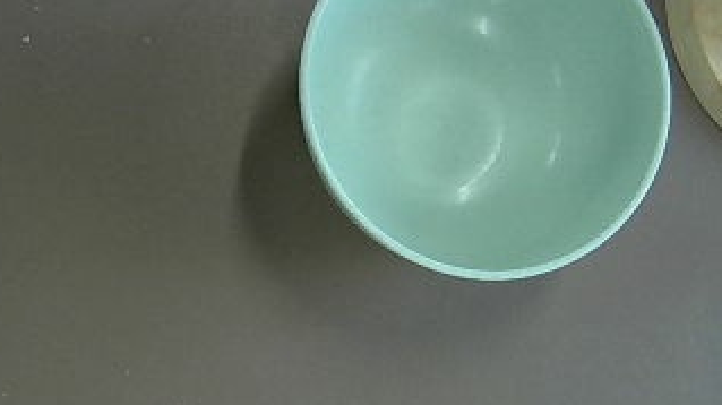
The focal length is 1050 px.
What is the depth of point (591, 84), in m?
0.39
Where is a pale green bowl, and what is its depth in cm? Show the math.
Location: (487, 89)
Edge pixels: (302, 91), (668, 91)
Apparent span = 668 - 302 = 366 px
Real span ≈ 13.3 cm
Depth = focal length × real span / apparent span = 1050 × 13.3 / 366 = 38.2 cm
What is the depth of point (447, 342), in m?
0.42
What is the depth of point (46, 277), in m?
0.40
